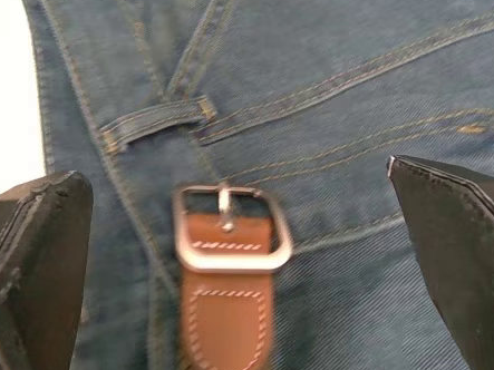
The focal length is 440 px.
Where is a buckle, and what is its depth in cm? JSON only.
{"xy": [202, 262], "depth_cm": 14.9}
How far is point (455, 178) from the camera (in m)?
0.079
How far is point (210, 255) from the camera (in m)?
0.151
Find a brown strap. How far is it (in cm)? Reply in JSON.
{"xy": [226, 307], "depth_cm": 14.8}
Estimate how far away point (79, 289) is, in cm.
8.6
